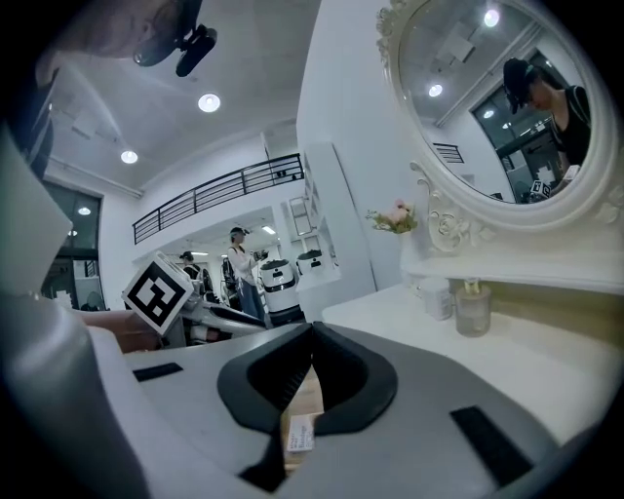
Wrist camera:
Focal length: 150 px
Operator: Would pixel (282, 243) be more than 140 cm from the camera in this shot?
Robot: yes
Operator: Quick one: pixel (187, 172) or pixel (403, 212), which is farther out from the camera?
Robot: pixel (187, 172)
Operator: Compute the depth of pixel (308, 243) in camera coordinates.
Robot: around 334 cm
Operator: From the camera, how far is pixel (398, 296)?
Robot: around 44 cm
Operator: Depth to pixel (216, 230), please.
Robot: around 347 cm
